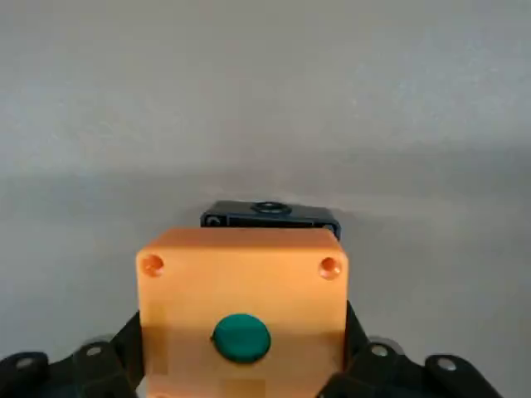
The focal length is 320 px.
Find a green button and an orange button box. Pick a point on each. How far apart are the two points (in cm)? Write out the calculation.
Green button: at (241, 338), depth ≈ 11.7 cm
Orange button box: at (241, 310), depth ≈ 11.5 cm
Gap across the image ≈ 1.1 cm
Depth gap = 11.7 − 11.5 = 0.2 cm
Distance = √(gap across the image² + depth gap²) = √(1.1² + 0.2²) = 1.1 cm
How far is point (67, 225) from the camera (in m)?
0.20
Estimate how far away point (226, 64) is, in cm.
17.6
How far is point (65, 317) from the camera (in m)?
0.21
